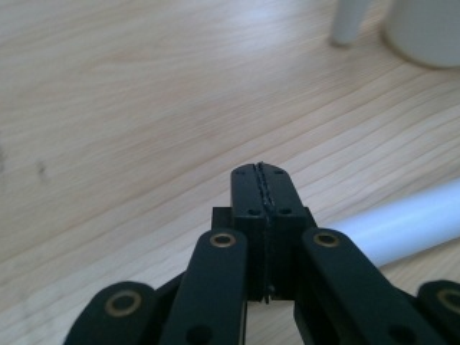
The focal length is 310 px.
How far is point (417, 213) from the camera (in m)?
0.14
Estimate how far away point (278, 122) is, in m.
0.19
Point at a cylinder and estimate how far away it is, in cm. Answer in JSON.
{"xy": [437, 212], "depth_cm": 14.2}
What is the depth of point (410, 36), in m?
0.20
